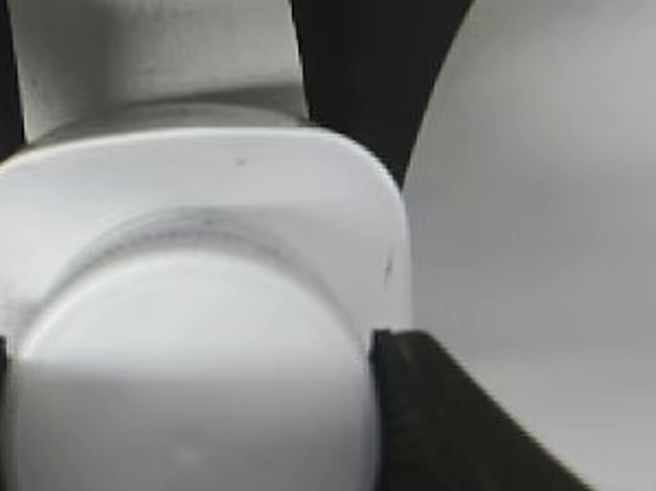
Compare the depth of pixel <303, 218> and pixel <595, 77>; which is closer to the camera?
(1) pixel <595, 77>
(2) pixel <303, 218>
2
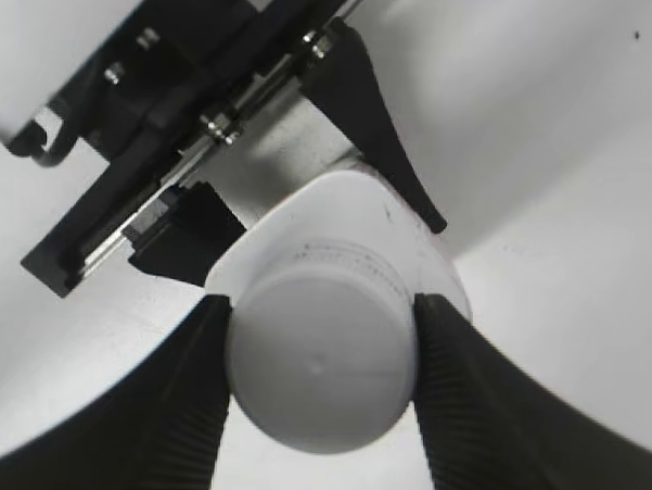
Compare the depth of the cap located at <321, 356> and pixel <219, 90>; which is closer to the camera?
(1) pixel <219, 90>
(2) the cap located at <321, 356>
2
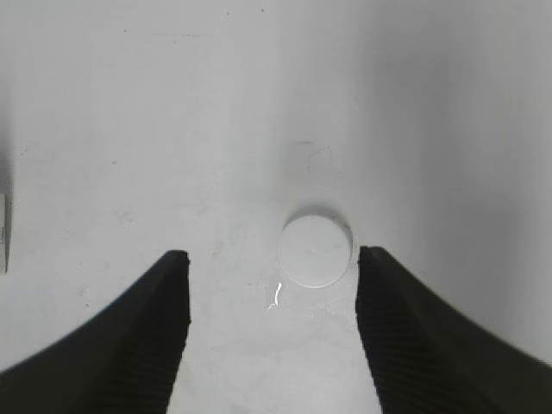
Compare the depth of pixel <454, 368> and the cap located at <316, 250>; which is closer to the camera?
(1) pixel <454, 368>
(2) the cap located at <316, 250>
1
